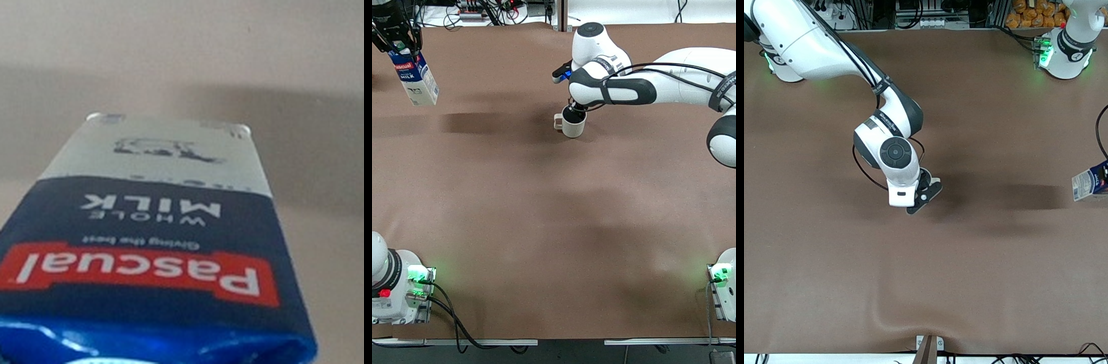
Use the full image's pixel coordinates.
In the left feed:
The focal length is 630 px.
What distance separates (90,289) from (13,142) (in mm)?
344

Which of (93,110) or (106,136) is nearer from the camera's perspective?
(106,136)

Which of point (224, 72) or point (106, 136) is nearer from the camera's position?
point (106, 136)

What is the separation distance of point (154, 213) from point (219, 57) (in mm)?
278

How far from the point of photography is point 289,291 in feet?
0.399

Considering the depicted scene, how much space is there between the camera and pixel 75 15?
1.327 ft

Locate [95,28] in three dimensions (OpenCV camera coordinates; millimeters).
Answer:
(-56, -100, 407)

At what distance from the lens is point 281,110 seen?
42.4 cm

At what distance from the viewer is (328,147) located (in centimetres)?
43.3

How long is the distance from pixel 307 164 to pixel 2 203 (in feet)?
0.720

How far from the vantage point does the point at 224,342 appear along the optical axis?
0.106m

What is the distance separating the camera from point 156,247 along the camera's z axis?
0.133 m

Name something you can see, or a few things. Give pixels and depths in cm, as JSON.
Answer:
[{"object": "milk", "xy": [141, 270], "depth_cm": 12.3}]

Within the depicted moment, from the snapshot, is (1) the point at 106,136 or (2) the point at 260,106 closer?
(1) the point at 106,136

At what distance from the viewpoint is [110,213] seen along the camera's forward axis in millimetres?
149

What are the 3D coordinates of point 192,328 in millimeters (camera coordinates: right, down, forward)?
(2, 24, 106)

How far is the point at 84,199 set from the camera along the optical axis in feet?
0.510
